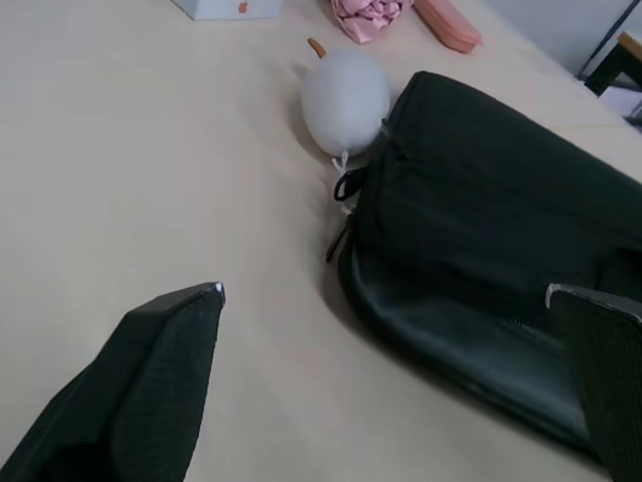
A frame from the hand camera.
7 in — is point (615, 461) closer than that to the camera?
Yep.
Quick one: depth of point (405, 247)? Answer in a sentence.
In this image, the depth of point (405, 247) is roughly 9.1 in.
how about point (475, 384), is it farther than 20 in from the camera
Nope.
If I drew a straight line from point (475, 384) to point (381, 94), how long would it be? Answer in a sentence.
Taking depth into account, point (475, 384) and point (381, 94) are 7.9 in apart.
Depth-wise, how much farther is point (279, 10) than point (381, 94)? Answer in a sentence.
Measured from the camera, point (279, 10) sits behind point (381, 94) by 6.0 in.
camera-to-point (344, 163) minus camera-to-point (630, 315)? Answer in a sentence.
Point (344, 163) is farther from the camera than point (630, 315) by 9.6 in.
